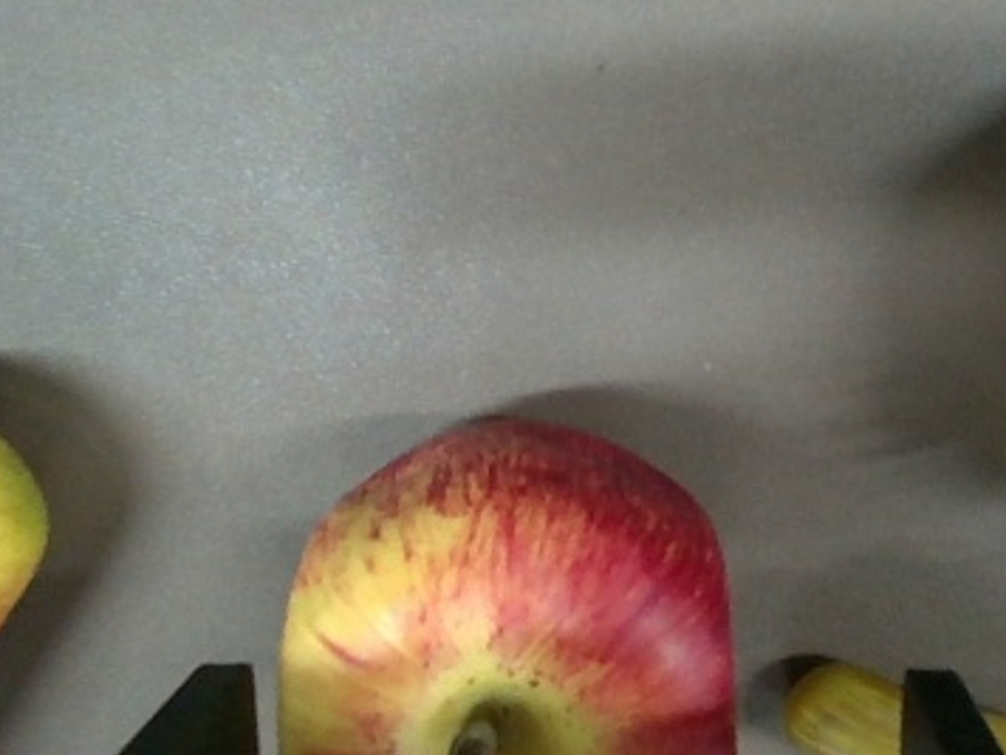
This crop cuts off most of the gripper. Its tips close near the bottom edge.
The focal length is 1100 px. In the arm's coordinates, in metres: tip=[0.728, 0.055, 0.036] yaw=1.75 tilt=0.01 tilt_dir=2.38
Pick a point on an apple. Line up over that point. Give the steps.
Apple: pixel (510, 733)
Going straight down, the gripper lands at: (579, 729)
Error right in the image: about -0.007 m
Error up in the image: about 0.009 m
Image right, in the arm's axes = (cos(yaw), sin(yaw)) = (cos(1.75), sin(1.75)) = (-0.178, 0.984)
Image up, in the arm's axes = (-sin(yaw), cos(yaw)) = (-0.984, -0.178)
Move = error right * image right + error up * image up = -0.007 * (-0.178, 0.984) + 0.009 * (-0.984, -0.178) = (-0.008, -0.008) m
Target = tip + move = (0.728, 0.055) + (-0.008, -0.008) = (0.720, 0.047) m
Distance to move = sqrt((-0.008)^2 + (-0.008)^2) = 0.011 m
Lined up before the move (within 0.02 m)? 0.011 < 0.02, so yes
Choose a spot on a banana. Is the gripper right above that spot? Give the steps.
Banana: pixel (843, 711)
Going straight down, the gripper lands at: (579, 729)
Error right in the image: about 0.045 m
Error up in the image: about -0.011 m
Image right, in the arm's axes = (cos(yaw), sin(yaw)) = (cos(1.75), sin(1.75)) = (-0.178, 0.984)
Image up, in the arm's axes = (-sin(yaw), cos(yaw)) = (-0.984, -0.178)
Move = error right * image right + error up * image up = 0.045 * (-0.178, 0.984) + (-0.011) * (-0.984, -0.178) = (0.003, 0.046) m
Target = tip + move = (0.728, 0.055) + (0.003, 0.046) = (0.731, 0.101) m
Distance to move = sqrt(0.003^2 + 0.046^2) = 0.046 m
Lined up (within 0.02 m)? 0.046 >= 0.02, so no
